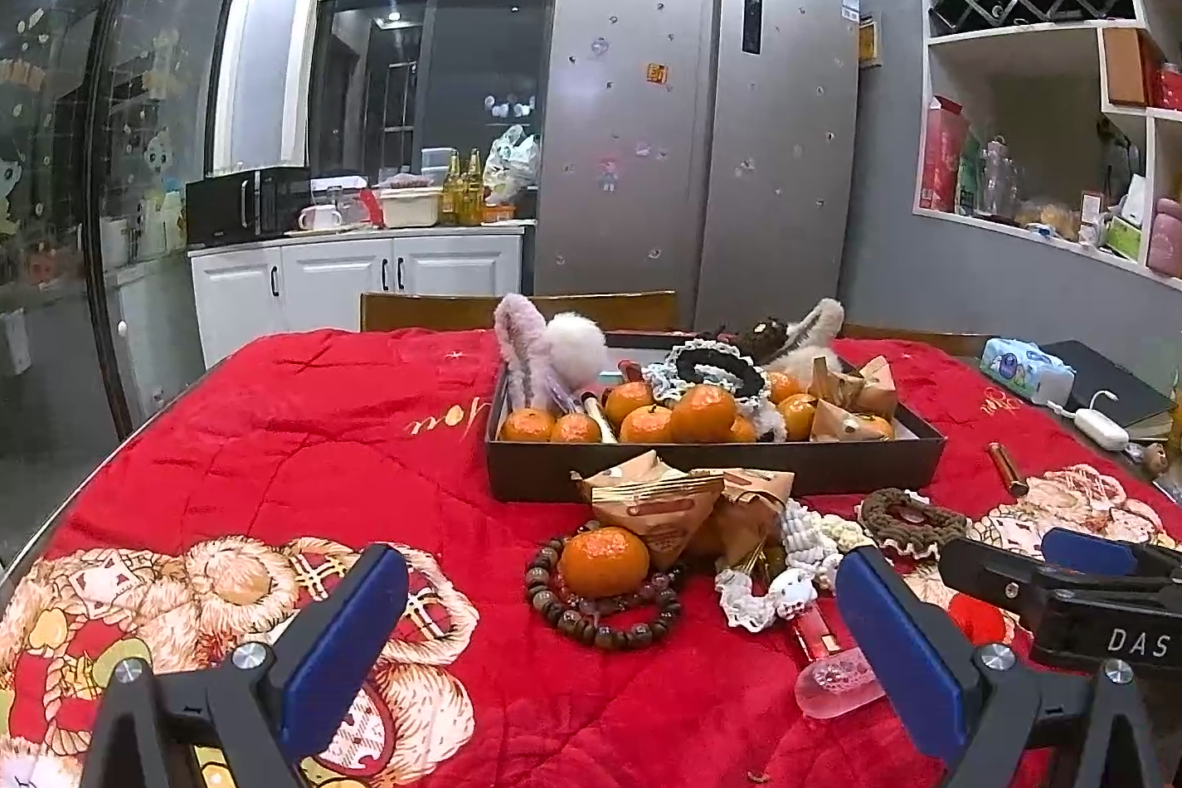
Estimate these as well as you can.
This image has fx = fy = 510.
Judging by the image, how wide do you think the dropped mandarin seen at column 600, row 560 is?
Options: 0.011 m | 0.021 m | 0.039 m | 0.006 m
0.039 m
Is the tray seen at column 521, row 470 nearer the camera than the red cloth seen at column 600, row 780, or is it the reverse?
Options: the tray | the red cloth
the red cloth
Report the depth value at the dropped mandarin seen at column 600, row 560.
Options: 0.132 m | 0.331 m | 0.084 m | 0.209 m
0.209 m
